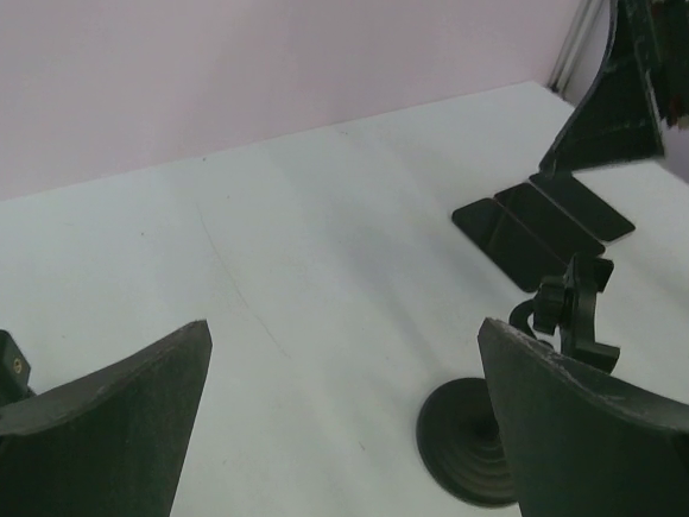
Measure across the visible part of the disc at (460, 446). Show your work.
True size ≈ 10.2 cm
Opposite edges: (444, 385), (476, 505)
Size in pixels = √((476 − 444)² + (505 − 385)²) = 124 px
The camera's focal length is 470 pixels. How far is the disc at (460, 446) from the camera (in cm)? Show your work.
Distance = focal length × true size / size in pixels = 470 × 10.2 / 124 = 38.7 cm
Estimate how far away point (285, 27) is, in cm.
58.7
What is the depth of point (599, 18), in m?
0.798
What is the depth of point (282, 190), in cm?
62.2
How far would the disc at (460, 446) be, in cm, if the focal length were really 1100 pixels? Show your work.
Distance = focal length × true size / size in pixels = 1100 × 10.2 / 124 = 90.5 cm
